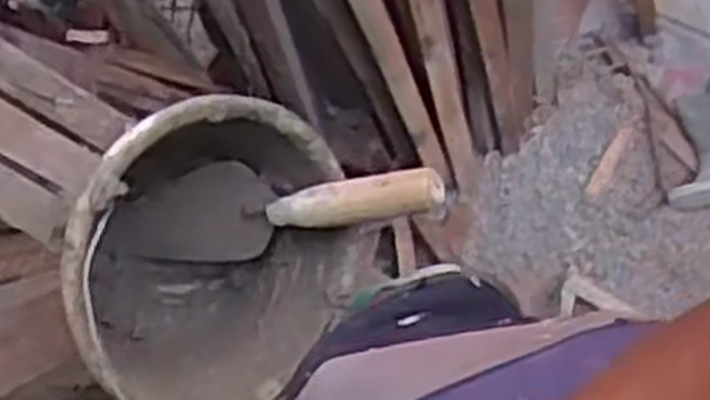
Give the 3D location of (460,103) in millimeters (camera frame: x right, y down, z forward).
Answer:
(267, -243, 2841)

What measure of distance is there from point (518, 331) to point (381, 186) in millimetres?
295

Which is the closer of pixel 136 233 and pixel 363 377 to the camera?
pixel 363 377

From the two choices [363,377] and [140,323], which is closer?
[363,377]

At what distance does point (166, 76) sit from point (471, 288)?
5.242 feet

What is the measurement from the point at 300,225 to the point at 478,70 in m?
1.97

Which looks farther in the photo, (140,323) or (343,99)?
(343,99)

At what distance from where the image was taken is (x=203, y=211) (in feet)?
3.25

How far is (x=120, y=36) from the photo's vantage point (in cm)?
207.8

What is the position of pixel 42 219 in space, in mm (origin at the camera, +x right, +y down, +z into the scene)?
(-276, 17, 997)

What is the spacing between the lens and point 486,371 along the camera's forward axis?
1.925 ft

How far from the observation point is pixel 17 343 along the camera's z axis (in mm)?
1084

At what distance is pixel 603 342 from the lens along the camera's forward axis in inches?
22.77

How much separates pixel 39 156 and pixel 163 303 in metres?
0.17

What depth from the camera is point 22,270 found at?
1.30m

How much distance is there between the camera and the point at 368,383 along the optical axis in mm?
615

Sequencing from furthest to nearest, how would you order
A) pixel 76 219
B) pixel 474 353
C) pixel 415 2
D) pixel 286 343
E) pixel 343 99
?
pixel 343 99, pixel 415 2, pixel 286 343, pixel 76 219, pixel 474 353

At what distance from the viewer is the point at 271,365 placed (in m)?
0.91

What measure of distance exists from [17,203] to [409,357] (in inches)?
19.82

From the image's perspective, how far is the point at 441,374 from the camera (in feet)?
1.96

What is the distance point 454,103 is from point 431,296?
2109 millimetres

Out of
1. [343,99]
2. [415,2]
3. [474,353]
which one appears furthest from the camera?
[343,99]

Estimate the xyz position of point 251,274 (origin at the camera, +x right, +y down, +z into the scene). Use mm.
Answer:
(-91, 65, 984)
